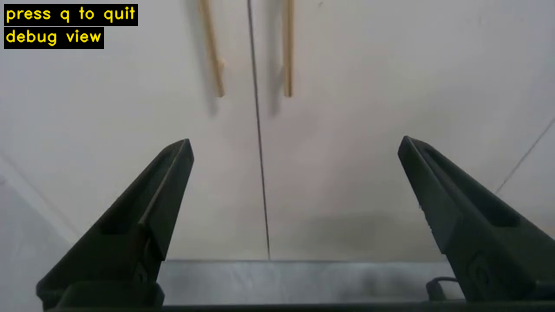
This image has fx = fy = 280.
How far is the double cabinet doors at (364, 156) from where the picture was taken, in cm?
Depth: 40.0 centimeters.
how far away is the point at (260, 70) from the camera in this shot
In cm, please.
Somewhere near 30.4 centimeters.
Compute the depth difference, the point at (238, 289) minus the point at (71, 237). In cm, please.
Roughly 17.9 centimeters farther from the camera.
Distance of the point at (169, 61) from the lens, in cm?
Approximately 29.4 centimeters.
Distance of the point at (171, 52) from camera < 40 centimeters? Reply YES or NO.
YES
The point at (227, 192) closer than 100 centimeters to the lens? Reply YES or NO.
YES
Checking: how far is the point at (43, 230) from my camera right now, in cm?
50.6 centimeters from the camera.
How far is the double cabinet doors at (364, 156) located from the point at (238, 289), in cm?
Close to 50.4 centimeters.
